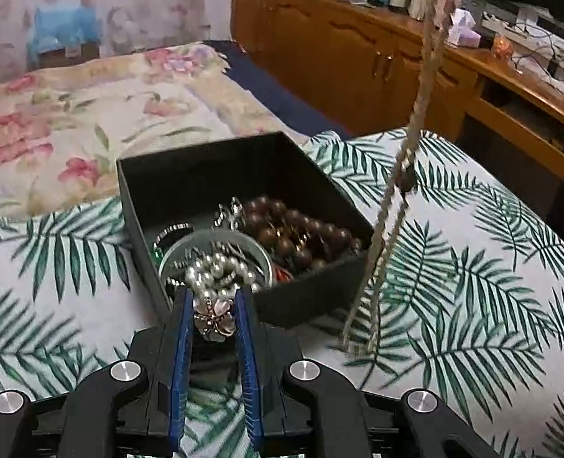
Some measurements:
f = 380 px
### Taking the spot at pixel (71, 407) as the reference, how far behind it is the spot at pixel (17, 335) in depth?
My estimate is 4.8 inches.

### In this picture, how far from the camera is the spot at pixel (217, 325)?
Approximately 4.9 inches.

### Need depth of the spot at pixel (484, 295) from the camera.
Roughly 11.0 inches.

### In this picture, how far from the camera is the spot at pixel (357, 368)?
Close to 8.7 inches.

